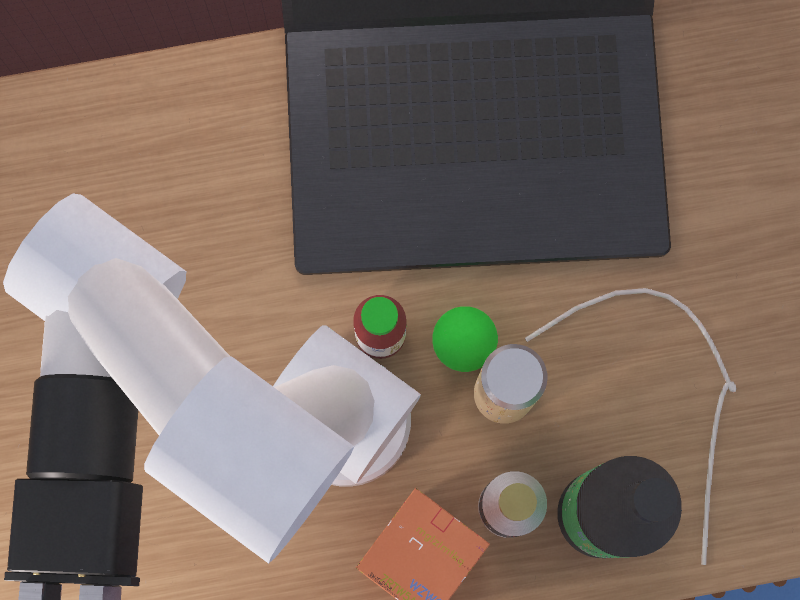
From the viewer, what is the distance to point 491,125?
4.805 ft

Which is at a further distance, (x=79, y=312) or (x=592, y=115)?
(x=592, y=115)

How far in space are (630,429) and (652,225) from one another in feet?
0.596

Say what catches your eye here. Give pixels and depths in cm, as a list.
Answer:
- bottle (380, 326): 133.8 cm
- laptop (473, 133): 146.3 cm

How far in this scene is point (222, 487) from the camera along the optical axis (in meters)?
0.941

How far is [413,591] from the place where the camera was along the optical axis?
121.4 centimetres

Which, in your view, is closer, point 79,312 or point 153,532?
point 79,312

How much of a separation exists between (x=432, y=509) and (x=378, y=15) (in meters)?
0.481

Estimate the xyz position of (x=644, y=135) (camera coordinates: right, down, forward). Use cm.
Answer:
(21.9, -14.7, 146.5)

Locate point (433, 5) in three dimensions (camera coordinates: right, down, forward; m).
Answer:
(0.030, -0.263, 1.464)

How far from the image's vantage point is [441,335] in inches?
55.08

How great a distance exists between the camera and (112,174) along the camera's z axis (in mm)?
1469

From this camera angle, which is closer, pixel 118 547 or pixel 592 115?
pixel 118 547

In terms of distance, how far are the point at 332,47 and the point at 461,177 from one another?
0.167m

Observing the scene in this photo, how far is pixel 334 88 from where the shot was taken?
147.1cm

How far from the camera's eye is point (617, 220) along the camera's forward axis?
4.764 feet

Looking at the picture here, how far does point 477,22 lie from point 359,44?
0.109 metres

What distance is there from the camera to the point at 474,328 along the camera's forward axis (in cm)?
139.2
